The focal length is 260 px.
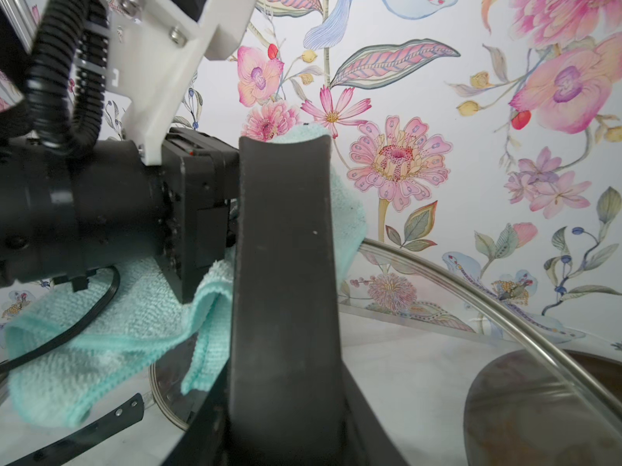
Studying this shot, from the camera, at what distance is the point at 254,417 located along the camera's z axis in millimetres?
66

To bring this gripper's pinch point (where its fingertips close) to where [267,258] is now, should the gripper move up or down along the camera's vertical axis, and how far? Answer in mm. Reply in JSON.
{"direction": "up", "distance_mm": 40}

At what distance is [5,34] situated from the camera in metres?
0.066

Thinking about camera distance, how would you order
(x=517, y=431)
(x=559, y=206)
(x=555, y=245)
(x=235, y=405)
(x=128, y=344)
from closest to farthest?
(x=235, y=405) → (x=128, y=344) → (x=517, y=431) → (x=559, y=206) → (x=555, y=245)

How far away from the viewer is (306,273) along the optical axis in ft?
0.257

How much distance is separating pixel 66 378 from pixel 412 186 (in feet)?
1.494

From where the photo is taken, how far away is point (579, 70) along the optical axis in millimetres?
326

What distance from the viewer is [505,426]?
0.335m

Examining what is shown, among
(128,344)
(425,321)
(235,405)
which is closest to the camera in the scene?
(235,405)

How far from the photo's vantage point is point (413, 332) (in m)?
0.518

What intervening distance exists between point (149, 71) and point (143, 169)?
4.0 centimetres

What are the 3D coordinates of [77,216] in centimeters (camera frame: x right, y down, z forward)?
(-9.2, -0.6, 9.2)

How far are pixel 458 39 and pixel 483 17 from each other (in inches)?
1.11

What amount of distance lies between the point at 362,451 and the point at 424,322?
54.4 cm

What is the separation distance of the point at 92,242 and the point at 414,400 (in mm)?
468

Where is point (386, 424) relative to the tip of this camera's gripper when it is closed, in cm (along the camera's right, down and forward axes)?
(11.5, 21.0, 30.2)

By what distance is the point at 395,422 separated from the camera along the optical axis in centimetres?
40.1

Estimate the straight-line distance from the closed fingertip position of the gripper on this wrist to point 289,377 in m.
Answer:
0.030

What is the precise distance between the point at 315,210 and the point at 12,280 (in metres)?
0.116

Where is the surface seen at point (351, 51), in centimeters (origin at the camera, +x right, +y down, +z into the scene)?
(5.5, -24.0, 36.9)

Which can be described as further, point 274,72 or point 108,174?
point 274,72

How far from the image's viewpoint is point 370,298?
1.906ft

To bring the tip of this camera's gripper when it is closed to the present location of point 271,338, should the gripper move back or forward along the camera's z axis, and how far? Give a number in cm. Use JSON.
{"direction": "back", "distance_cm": 2.5}

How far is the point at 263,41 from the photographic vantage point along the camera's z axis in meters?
0.388

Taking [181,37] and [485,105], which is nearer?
[181,37]

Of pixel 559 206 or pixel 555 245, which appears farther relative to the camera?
pixel 555 245

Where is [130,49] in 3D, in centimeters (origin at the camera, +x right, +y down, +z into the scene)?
(-7.6, -7.2, 9.9)
